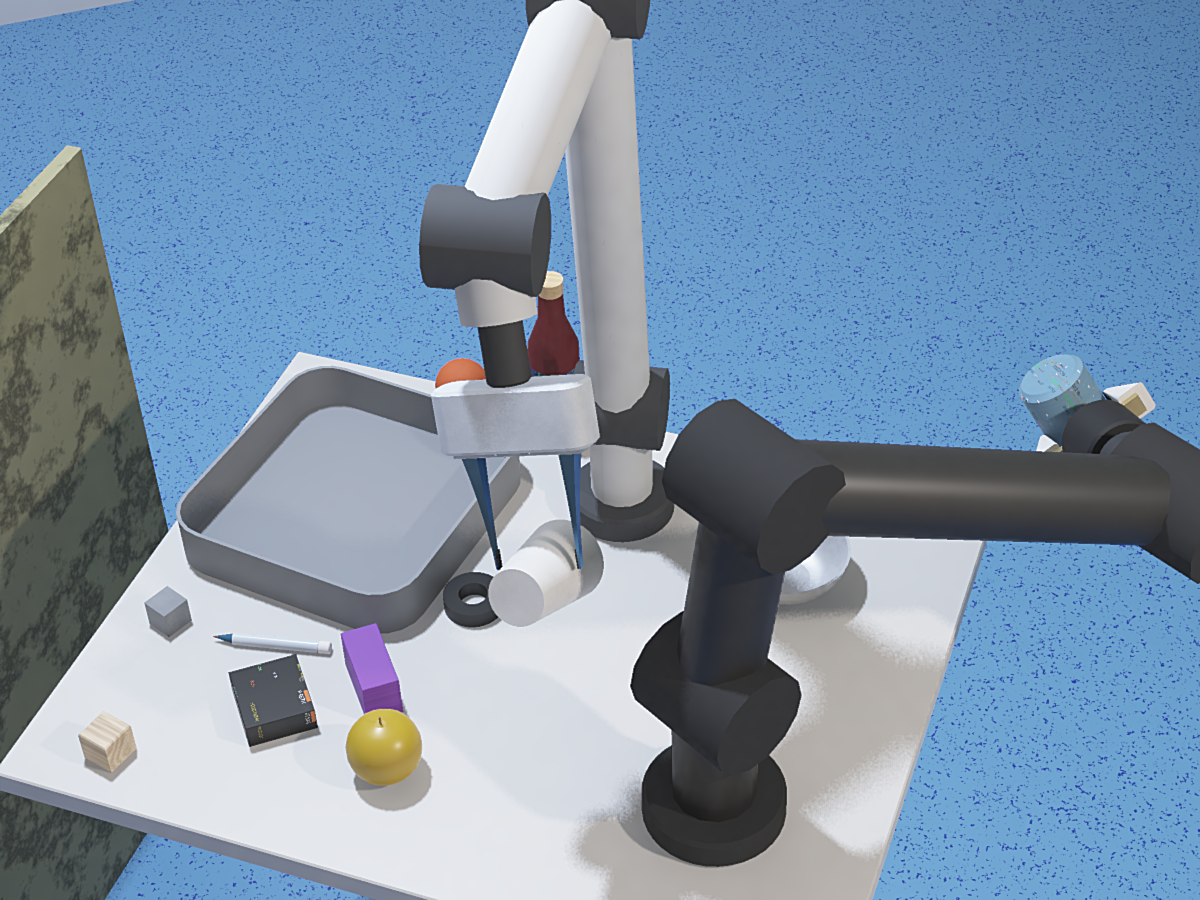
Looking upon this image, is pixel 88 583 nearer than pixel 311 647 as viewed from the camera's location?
No

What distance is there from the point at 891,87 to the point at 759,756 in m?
2.874

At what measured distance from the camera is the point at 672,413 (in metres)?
3.841

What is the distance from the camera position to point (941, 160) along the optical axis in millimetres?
4408

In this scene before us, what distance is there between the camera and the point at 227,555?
2341 mm

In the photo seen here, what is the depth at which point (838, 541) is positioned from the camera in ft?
7.696

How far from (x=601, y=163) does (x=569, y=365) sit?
0.465 meters

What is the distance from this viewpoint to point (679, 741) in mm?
2015

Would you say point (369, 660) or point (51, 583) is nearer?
point (369, 660)

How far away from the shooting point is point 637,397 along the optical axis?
229.1 cm

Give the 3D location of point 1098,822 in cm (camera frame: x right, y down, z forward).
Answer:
(73.5, 54.9, 313.6)

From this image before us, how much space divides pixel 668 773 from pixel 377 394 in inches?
26.54

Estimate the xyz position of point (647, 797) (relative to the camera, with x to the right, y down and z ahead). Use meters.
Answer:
(0.047, 0.342, 2.090)

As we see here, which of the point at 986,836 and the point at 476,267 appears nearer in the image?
the point at 476,267

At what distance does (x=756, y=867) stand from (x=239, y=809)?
52.1 cm

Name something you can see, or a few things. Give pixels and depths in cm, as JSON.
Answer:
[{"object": "block", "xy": [107, 741], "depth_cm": 215.9}]

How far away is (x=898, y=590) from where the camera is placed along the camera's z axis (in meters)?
2.338

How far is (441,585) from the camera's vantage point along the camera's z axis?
235.3cm
